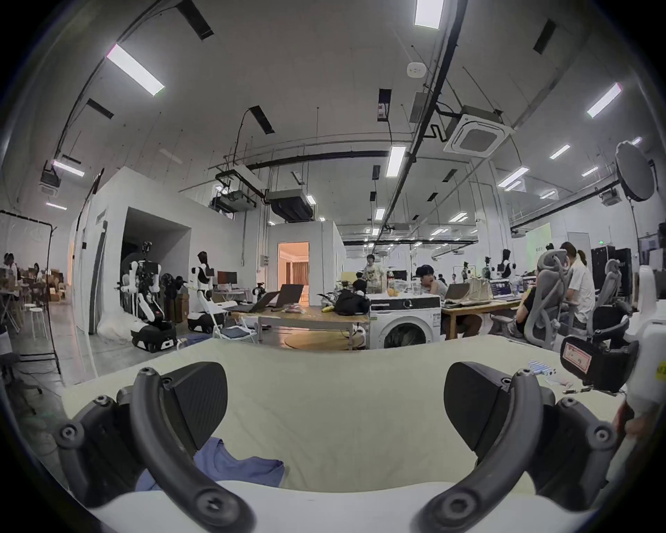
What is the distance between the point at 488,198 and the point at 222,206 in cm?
886.4

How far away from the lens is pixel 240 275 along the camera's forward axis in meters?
5.883

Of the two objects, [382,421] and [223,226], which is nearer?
[382,421]

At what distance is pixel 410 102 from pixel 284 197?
424.1 cm

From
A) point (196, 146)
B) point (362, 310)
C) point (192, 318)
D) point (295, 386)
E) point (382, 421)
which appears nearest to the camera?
point (382, 421)

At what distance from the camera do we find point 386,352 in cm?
104.6

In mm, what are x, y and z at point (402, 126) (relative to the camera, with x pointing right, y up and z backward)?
(1898, 3881, -4321)

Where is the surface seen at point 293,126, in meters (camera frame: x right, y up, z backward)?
(-1.097, 3.863, -4.450)

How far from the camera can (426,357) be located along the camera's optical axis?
0.890 meters

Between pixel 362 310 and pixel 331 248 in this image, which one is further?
pixel 331 248

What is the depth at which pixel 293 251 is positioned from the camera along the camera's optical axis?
669.5 centimetres

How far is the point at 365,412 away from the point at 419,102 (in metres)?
5.643

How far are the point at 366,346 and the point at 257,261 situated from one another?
206.96 inches

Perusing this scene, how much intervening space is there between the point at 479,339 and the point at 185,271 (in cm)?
547.9

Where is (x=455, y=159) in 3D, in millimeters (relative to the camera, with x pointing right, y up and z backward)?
(4193, 3706, -5291)

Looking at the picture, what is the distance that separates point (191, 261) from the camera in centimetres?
407.0

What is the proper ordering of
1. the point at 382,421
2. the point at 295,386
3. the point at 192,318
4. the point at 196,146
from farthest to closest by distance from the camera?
the point at 196,146, the point at 192,318, the point at 295,386, the point at 382,421

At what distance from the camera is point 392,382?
667 millimetres

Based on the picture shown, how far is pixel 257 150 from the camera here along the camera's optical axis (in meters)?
5.231

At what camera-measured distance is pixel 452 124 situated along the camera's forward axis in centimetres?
231.3

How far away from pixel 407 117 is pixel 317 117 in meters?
2.377

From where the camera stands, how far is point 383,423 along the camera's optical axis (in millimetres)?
422

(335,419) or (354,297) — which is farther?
(354,297)
